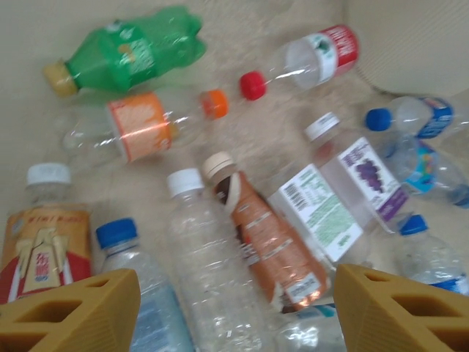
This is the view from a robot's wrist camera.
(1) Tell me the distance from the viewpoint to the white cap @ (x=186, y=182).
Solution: About 25.6 cm.
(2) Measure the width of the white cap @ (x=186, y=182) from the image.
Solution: roughly 1.9 cm
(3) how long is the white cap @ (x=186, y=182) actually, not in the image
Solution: It's 3.1 cm long.
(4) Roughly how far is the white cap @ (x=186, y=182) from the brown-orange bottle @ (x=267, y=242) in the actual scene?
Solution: Roughly 9.1 cm in a straight line.
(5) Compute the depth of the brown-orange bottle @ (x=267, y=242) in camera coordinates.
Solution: It's roughly 25.6 cm from the lens.
